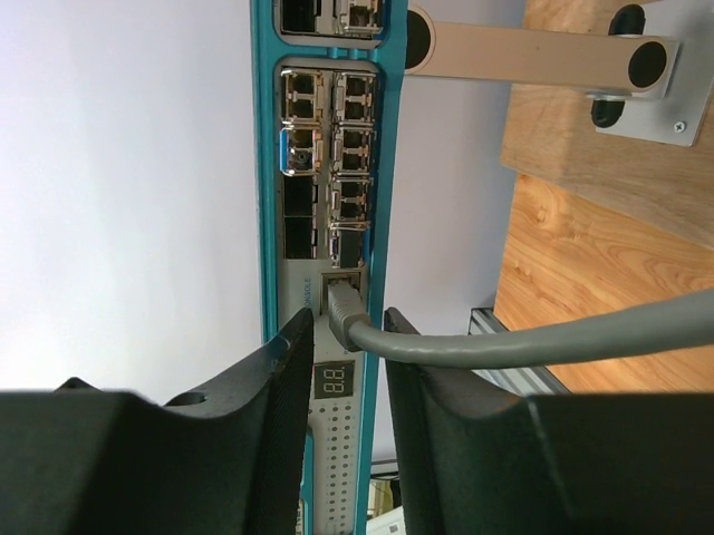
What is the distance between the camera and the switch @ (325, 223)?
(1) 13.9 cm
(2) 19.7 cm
1
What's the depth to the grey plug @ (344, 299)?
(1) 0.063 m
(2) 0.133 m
2
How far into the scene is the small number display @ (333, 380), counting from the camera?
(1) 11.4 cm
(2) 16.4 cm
2
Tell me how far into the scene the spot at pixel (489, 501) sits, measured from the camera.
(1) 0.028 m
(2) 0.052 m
2
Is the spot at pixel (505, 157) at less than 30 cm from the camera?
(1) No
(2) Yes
1
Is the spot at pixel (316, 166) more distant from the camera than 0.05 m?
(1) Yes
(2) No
1
